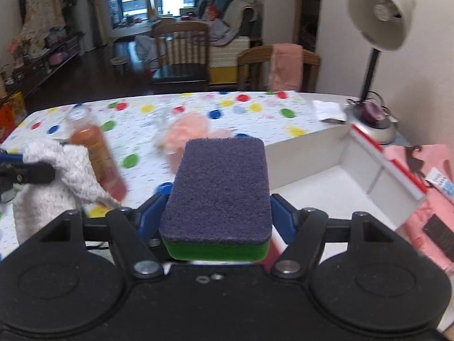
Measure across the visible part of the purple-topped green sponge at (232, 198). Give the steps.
Actual span ≈ 5.8 cm
Edges: (169, 197), (269, 200)
Span in pixels = √((269 − 169)² + (200 − 197)²) = 100 px
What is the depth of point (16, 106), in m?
1.906
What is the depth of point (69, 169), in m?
0.159
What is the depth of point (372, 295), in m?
0.042
